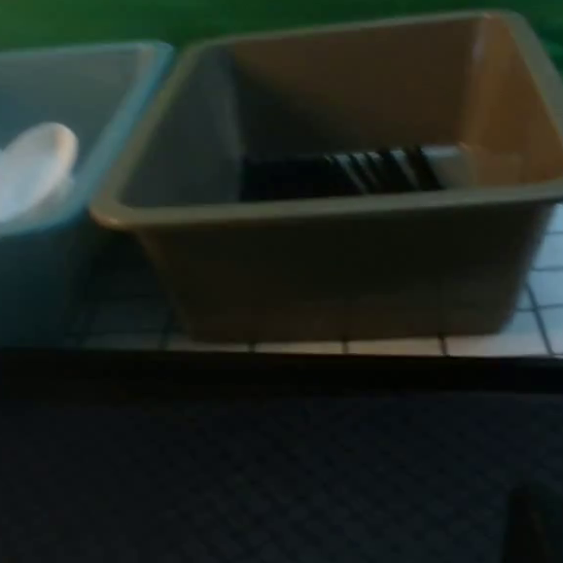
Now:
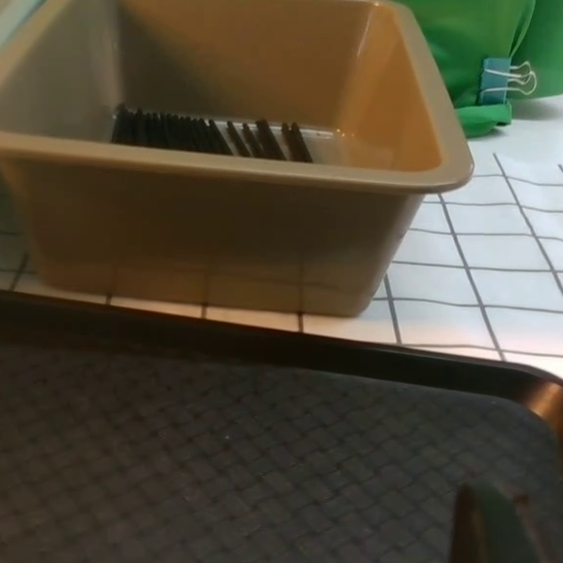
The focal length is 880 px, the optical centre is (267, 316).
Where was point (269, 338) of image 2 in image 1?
[413, 366]
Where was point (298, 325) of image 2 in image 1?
[441, 348]
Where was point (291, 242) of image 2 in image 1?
[421, 267]
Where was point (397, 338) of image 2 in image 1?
[547, 349]
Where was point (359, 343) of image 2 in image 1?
[506, 360]
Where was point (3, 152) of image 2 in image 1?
[142, 227]
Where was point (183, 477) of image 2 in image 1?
[342, 513]
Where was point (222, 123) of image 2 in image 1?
[343, 156]
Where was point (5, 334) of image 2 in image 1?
[161, 392]
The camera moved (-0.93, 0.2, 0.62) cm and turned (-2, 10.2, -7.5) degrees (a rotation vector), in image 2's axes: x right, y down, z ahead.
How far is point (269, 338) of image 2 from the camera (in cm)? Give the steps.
In image 1: (413, 366)
Lens distortion: small
With the camera's turn undone = (413, 366) rotated by (2, -10.2, 7.5) degrees = (250, 343)
Shift in x = 250 − 269 = -19 px
Pixels from centre = 250 − 267 = -17 px
Depth = (focal length × move right − pixels from centre × move ahead) / shift = (880 × (-0.93) − (-17) × 0.62) / (-19) = (-818.4 − (-10.54)) / (-19) = -807.86 / (-19) = 42.5 cm
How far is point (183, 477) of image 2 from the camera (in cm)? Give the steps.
In image 1: (342, 513)
Lens distortion: small
With the camera's turn undone = (342, 513) rotated by (2, -10.2, 7.5) degrees = (161, 479)
Shift in x = 161 − 183 = -22 px
Pixels from centre = 161 − 267 = -106 px
Depth = (focal length × move right − pixels from centre × move ahead) / shift = (880 × (-0.93) − (-106) × 0.62) / (-22) = (-818.4 − (-65.72)) / (-22) = -752.68 / (-22) = 34.2 cm
